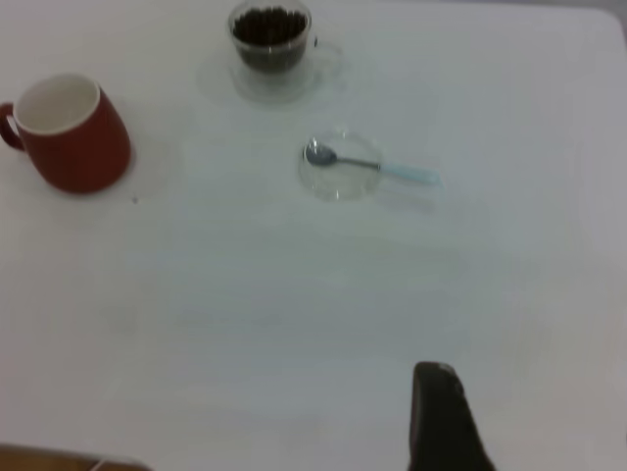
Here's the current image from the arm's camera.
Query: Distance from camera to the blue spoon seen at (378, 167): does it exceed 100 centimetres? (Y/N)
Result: N
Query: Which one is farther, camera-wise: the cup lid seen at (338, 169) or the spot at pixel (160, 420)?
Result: the cup lid seen at (338, 169)
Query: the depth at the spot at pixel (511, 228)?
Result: 55.5 centimetres
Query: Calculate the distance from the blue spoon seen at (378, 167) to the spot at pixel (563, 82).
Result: 23.2 centimetres
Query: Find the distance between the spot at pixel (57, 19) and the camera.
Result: 73.1 centimetres
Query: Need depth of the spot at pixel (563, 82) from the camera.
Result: 64.8 centimetres
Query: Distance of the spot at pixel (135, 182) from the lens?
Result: 59.9 centimetres
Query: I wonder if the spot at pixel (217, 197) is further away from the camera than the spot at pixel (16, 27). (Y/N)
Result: N
